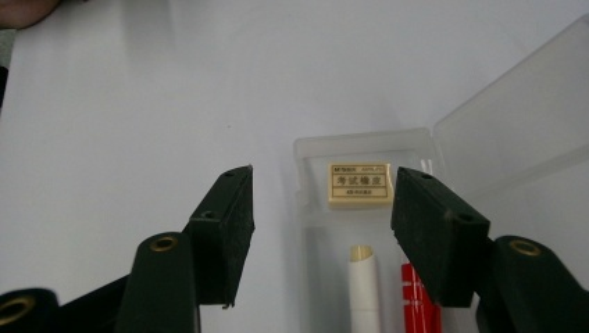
The range from the camera to point <296, 147> is 181 millimetres.
The z-distance from the camera to point <249, 67> is 212 millimetres.
The estimated depth of point <266, 212> from the camera is 166 millimetres.
